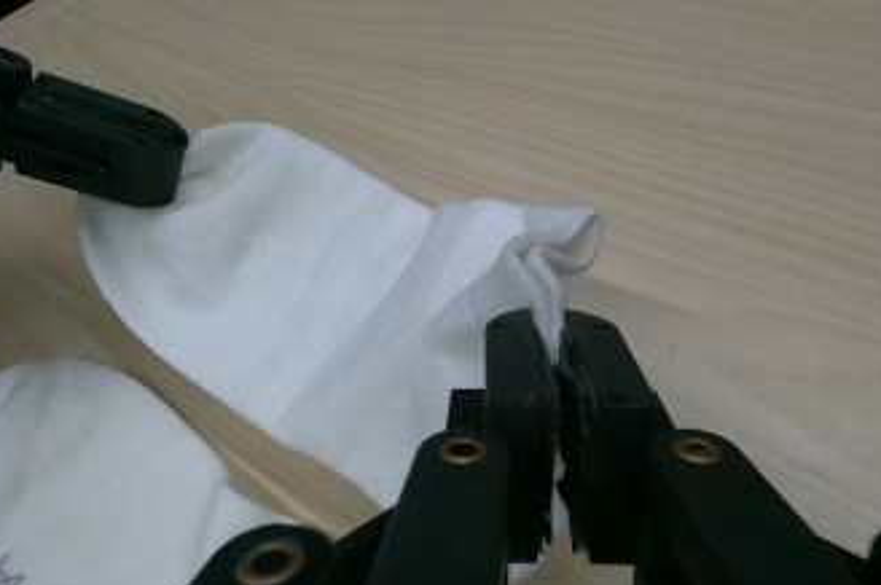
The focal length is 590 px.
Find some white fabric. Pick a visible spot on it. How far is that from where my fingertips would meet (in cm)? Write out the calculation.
Where the fingertips would meet: pixel (542, 355), depth ≈ 11.2 cm
White fabric: pixel (312, 291), depth ≈ 18.5 cm
Forward = object depth - fingertip depth = 18.5 - 11.2 = 7.3 cm
Right of the fingertips ≈ -6.7 cm
Down from the fingertips ≈ -1.6 cm
Distance = sqrt(forward^2 + right^2 + down^2) = sqrt(7.3^2 + (-6.7)^2 + (-1.6)^2) = 10.0 cm
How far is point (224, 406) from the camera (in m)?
0.184
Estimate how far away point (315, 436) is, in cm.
16.8
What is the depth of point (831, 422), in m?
0.151
